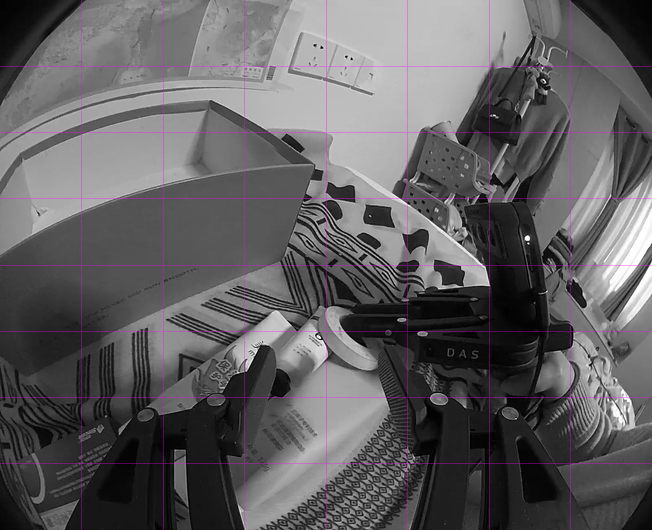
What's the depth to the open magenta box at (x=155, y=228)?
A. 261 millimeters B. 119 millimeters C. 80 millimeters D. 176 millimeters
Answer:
B
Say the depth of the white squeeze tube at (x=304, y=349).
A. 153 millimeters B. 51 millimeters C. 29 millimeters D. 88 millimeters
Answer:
A
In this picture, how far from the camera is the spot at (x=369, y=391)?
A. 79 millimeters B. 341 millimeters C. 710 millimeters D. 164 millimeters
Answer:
D
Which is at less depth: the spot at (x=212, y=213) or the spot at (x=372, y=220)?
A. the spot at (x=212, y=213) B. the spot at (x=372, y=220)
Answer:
A
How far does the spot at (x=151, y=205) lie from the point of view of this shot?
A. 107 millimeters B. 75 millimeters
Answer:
A
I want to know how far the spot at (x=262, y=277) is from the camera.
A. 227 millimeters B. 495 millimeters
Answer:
A
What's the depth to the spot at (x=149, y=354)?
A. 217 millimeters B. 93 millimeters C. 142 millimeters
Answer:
C
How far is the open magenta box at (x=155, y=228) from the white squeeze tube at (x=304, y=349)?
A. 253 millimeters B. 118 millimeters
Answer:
B
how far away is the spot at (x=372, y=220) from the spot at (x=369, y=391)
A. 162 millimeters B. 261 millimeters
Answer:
B
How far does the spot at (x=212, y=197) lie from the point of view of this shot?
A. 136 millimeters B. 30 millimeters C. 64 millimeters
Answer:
A
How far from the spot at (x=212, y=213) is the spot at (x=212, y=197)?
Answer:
12 millimeters
